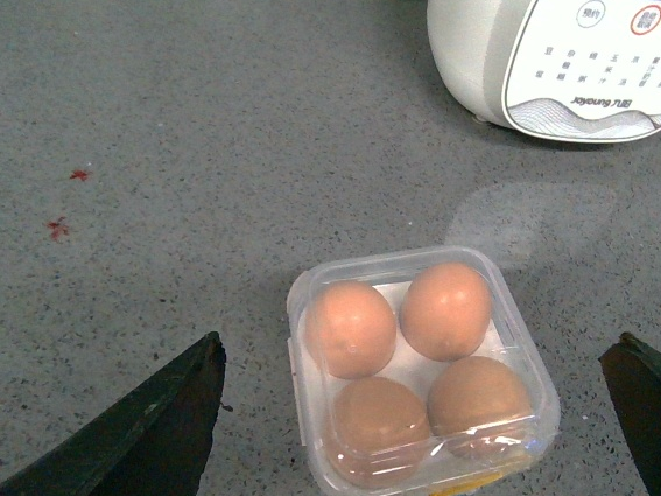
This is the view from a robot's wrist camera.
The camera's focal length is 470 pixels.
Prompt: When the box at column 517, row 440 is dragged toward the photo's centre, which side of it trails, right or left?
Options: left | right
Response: right

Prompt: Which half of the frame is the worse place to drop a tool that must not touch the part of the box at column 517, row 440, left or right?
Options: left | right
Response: right

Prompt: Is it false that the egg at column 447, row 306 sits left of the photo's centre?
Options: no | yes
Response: yes

